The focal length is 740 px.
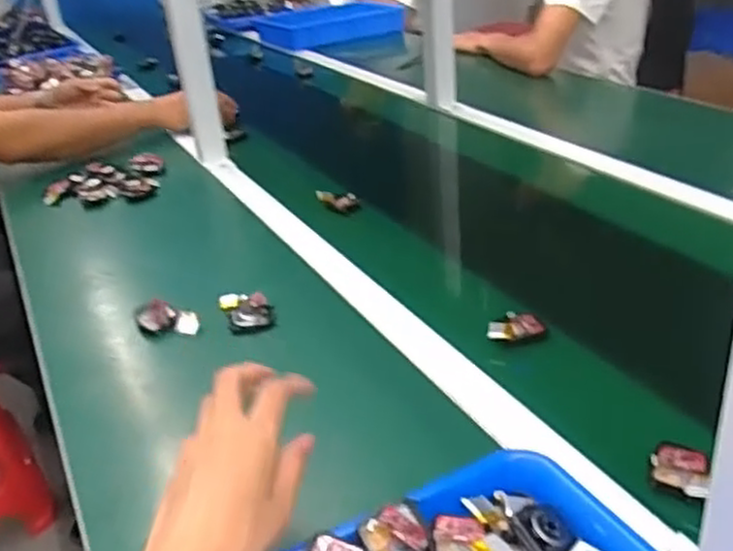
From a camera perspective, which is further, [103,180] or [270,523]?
[103,180]

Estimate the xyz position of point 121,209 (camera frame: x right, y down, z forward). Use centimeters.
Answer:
(-36.4, -9.9, 110.7)

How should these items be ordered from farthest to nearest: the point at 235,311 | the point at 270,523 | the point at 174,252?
the point at 174,252 → the point at 235,311 → the point at 270,523

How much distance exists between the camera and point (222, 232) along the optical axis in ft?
3.560

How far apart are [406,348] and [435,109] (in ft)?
2.602

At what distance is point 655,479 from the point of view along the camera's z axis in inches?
20.55

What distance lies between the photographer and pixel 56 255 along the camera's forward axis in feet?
3.526

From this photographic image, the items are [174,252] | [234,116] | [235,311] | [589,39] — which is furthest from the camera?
[589,39]

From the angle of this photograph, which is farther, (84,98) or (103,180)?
(84,98)

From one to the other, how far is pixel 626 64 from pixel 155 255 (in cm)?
116.4

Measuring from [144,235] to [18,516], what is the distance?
28.41 inches

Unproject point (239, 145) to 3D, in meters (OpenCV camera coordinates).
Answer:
(-0.221, -0.225, 1.292)

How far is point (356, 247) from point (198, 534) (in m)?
0.552

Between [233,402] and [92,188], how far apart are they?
757mm

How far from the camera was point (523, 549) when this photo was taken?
45.7 cm

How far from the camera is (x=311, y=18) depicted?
2049 millimetres

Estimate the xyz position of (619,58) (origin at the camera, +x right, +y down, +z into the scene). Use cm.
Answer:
(57.0, -48.9, 167.9)

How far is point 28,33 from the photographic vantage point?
2347 mm

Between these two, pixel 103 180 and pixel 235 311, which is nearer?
pixel 235 311

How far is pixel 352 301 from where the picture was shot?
0.765 meters

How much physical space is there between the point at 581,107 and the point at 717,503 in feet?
4.282

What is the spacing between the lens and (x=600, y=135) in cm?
157.9

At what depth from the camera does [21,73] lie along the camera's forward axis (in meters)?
1.723
